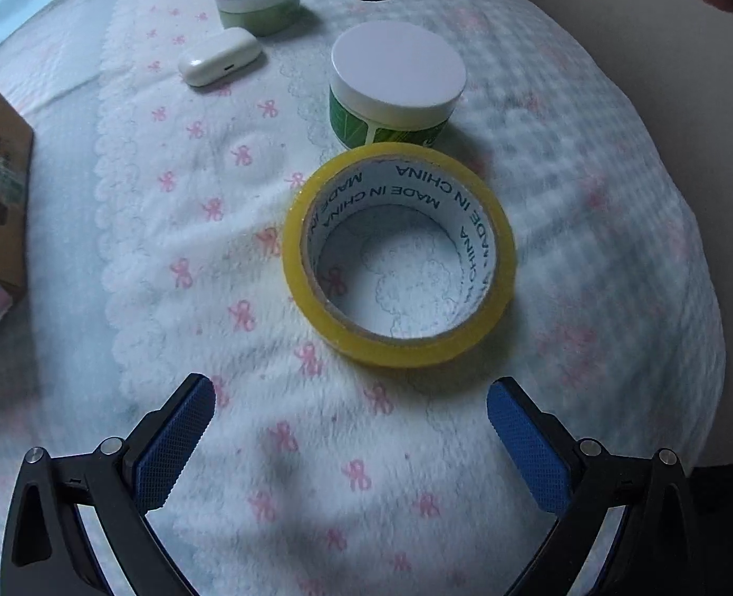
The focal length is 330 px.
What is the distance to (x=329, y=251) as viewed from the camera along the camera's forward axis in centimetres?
15.6

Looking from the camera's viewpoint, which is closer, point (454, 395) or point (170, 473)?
point (170, 473)

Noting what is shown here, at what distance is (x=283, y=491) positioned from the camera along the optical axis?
5.08 inches

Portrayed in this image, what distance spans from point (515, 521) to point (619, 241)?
0.632 feet

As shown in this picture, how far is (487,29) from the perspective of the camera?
20.3 centimetres

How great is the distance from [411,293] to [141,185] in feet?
0.553

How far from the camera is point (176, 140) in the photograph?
15.8 cm

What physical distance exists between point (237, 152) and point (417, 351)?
146 mm

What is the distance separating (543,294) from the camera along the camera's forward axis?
0.523ft

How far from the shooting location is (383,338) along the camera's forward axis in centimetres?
11.4

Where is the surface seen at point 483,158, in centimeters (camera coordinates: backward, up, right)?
(-17.4, 8.3, 7.2)

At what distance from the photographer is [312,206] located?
12.4 centimetres

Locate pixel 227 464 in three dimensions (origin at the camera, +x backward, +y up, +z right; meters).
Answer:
(-0.129, -0.080, -0.065)

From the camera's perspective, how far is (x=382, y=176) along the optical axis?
0.461 feet

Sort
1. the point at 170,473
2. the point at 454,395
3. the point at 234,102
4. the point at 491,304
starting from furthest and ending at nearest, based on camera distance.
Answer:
the point at 234,102 → the point at 454,395 → the point at 491,304 → the point at 170,473

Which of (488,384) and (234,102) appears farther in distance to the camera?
(234,102)

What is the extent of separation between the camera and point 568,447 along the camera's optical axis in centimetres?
6.8

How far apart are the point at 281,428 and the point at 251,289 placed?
6.7cm

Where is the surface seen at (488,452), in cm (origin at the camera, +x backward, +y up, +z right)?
(-14.0, -7.7, 6.1)

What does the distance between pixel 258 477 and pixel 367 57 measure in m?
0.206

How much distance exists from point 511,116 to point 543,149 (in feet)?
0.105

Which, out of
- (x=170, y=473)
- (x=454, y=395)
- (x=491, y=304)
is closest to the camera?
(x=170, y=473)
